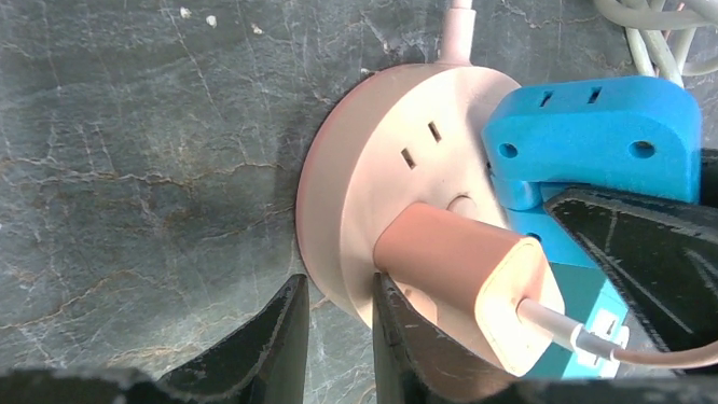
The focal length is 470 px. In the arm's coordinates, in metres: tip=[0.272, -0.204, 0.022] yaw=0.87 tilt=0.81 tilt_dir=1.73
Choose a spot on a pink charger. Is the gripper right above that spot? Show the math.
Pink charger: at (461, 265)
Going straight down, the gripper lands at: (337, 285)
Gap right in the image ~ 0.013 m
Gap up in the image ~ 0.017 m
Image right, in the arm's axes = (cos(yaw), sin(yaw)) = (cos(0.87), sin(0.87)) = (0.645, 0.764)
Image up, in the arm's axes = (-sin(yaw), cos(yaw)) = (-0.764, 0.645)
Move = gap right * image right + gap up * image up = 0.013 * (0.645, 0.764) + 0.017 * (-0.764, 0.645) = (-0.005, 0.021) m
New position = tip + move = (0.272, -0.204) + (-0.005, 0.021) = (0.267, -0.183) m
Length of the move = sqrt((-0.005)**2 + 0.021**2) = 0.022 m
Lined up (within 0.02 m)? 0.022 >= 0.02, so no
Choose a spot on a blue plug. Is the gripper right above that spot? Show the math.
Blue plug: at (591, 130)
Going straight down, the gripper lands at: (337, 285)
Gap right in the image ~ 0.050 m
Gap up in the image ~ 0.050 m
Image right, in the arm's axes = (cos(yaw), sin(yaw)) = (cos(0.87), sin(0.87)) = (0.645, 0.764)
Image up, in the arm's axes = (-sin(yaw), cos(yaw)) = (-0.764, 0.645)
Move = gap right * image right + gap up * image up = 0.050 * (0.645, 0.764) + 0.050 * (-0.764, 0.645) = (-0.006, 0.070) m
New position = tip + move = (0.272, -0.204) + (-0.006, 0.070) = (0.266, -0.134) m
Length of the move = sqrt((-0.006)**2 + 0.070**2) = 0.070 m
Lined up (within 0.02 m)? 0.070 >= 0.02, so no
